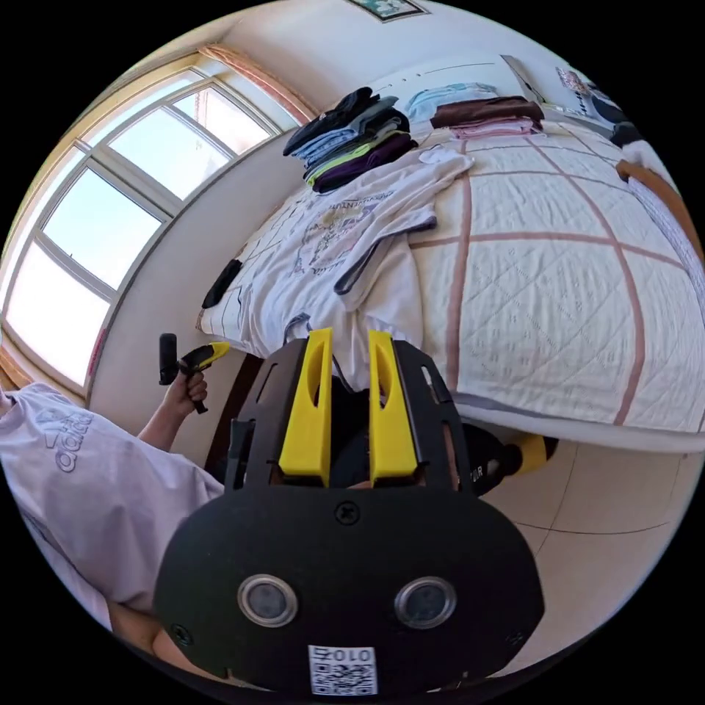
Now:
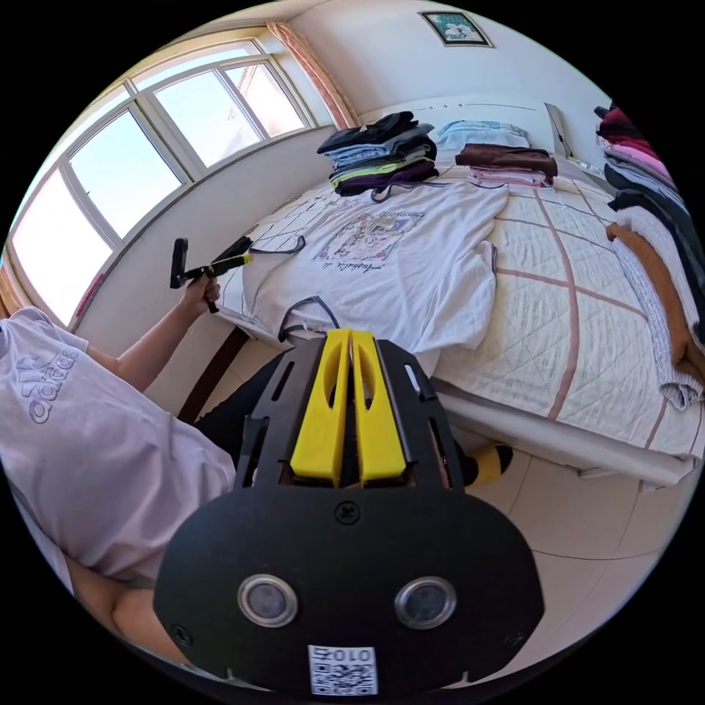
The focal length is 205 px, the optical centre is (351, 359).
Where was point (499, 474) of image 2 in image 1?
[544, 460]
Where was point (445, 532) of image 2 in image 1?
on the gripper
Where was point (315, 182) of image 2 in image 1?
[294, 187]
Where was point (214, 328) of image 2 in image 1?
[227, 356]
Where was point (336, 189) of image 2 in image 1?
[314, 188]
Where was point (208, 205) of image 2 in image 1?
[191, 236]
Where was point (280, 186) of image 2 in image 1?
[260, 199]
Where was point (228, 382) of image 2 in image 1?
hidden
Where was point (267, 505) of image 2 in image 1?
on the gripper
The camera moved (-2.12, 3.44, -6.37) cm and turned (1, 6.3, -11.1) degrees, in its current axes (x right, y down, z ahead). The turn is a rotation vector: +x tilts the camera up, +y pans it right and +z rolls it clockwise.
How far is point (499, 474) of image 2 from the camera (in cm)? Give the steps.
Match in image 1: (544, 460)
Lens distortion: too large to triangulate
Depth by eye ≈ 49.5 cm
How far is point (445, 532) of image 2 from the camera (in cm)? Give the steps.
Match in image 1: it moves with the camera, so can't triangulate
Depth by eye ≈ 3.9 cm
